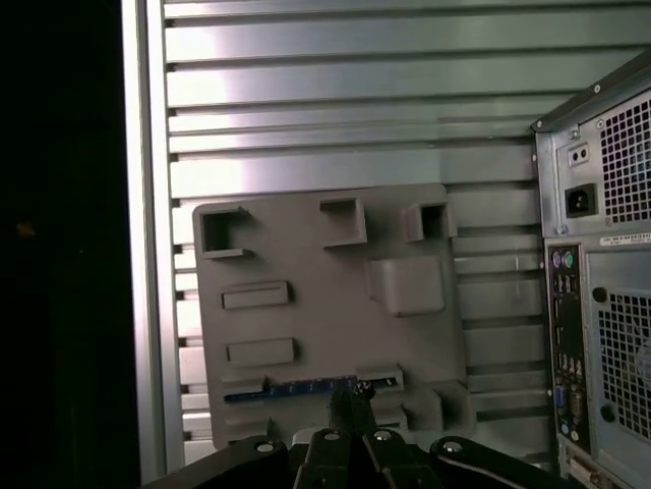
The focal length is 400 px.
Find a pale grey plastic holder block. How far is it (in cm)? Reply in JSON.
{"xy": [333, 287], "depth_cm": 34.0}
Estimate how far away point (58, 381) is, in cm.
111.2
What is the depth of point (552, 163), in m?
0.34
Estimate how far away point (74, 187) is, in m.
1.14
